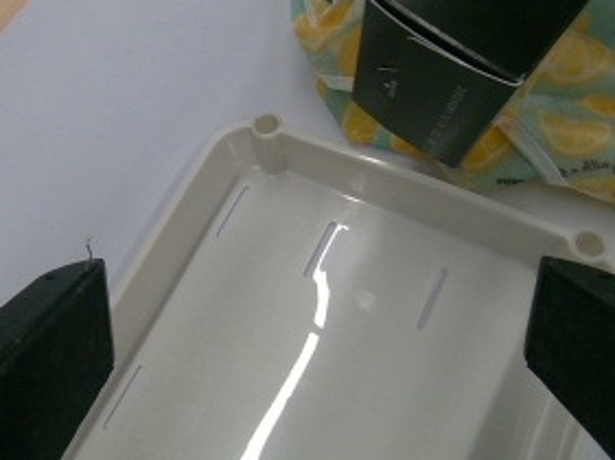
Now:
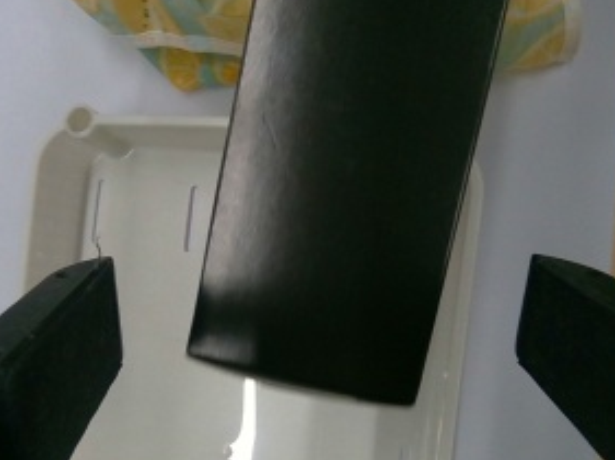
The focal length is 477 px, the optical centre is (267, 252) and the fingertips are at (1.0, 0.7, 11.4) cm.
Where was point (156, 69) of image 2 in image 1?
[333, 117]
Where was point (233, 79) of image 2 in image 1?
[404, 150]
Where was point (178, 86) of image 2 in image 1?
[349, 136]
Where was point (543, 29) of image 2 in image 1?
out of view
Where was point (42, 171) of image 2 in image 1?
[211, 156]
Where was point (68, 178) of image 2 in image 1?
[224, 172]
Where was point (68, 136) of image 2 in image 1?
[250, 134]
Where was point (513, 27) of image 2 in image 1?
out of view
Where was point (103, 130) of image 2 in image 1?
[282, 140]
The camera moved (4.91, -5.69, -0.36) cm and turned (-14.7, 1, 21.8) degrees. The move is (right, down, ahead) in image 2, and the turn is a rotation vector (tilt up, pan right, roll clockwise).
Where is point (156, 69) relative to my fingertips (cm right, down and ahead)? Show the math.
Same point in image 1: (333, 117)
Lens distortion: small
Without the rotation = (333, 117) rotated by (14.7, -1, -21.8) degrees = (246, -42)
Parallax in y = -42 - 69 = -111 px
Pixels from centre = -42 - 252 = -294 px
Depth = (focal length * move down - pixels from centre * move ahead) / parallax = (477 * (-5.69) - (-294) * (-0.36)) / (-111) = (-2714.13 - 105.84) / (-111) = -2819.97 / (-111) = 25.4 cm
Right of the camera = (x - centre x) * depth / focal length = (156 - 267) * 25.4 / 477 = -5.9 cm
Down from the camera = (y - centre y) * depth / focal length = (69 - 252) * 25.4 / 477 = -9.7 cm
Offset = (right, down, depth) - fingertips = (-5.9, -9.7, 25.4) - (1.0, 0.7, 11.4) = (-6.9, -10.4, 14.0) cm
Is that point where the fingertips would close? no
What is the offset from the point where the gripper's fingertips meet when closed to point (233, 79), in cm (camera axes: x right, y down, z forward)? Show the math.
Same point in image 1: (404, 150)
Lens distortion: small
Without the rotation = (404, 150) rotated by (14.7, -1, -21.8) degrees = (332, -34)
Parallax in y = -34 - 79 = -113 px
Pixels from centre = -34 - 252 = -286 px
Depth = (focal length * move down - pixels from centre * move ahead) / parallax = (477 * (-5.69) - (-286) * (-0.36)) / (-113) = (-2714.13 - 102.96) / (-113) = -2817.09 / (-113) = 24.9 cm
Right of the camera = (x - centre x) * depth / focal length = (233 - 267) * 24.9 / 477 = -1.8 cm
Down from the camera = (y - centre y) * depth / focal length = (79 - 252) * 24.9 / 477 = -9.0 cm
Offset = (right, down, depth) - fingertips = (-1.8, -9.0, 24.9) - (1.0, 0.7, 11.4) = (-2.8, -9.7, 13.5) cm
Is that point where the fingertips would close? no
